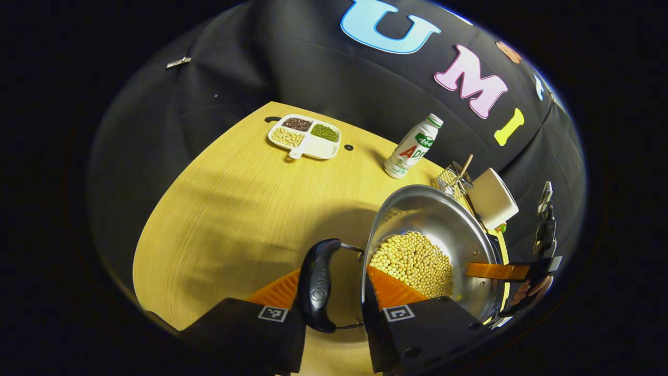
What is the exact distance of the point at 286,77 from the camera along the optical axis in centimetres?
40.6

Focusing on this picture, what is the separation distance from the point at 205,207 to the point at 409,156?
0.410 m

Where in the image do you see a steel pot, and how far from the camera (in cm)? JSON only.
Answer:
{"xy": [433, 219], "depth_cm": 22.9}

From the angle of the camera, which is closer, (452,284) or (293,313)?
(293,313)

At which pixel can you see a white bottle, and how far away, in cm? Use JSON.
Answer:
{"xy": [412, 149], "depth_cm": 33.7}

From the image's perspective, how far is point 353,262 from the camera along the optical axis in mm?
213

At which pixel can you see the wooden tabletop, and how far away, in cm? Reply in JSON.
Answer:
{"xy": [235, 209], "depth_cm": 20.4}

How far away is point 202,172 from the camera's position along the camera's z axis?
0.212m

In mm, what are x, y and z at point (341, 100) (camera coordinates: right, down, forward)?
(24, -364, 505)

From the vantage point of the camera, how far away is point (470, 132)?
52.5 centimetres

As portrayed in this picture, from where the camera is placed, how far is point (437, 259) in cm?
21.7

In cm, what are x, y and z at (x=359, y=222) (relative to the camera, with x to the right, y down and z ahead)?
(4.4, 6.0, 27.7)

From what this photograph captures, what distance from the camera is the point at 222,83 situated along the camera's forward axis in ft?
1.191

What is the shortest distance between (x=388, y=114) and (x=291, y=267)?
2.062 ft

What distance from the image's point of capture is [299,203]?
25.7cm

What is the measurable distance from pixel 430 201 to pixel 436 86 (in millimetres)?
559

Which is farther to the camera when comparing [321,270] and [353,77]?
[353,77]

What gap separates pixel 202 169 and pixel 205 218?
4.01 inches

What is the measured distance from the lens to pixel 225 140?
0.898 ft

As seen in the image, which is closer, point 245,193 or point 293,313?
point 293,313
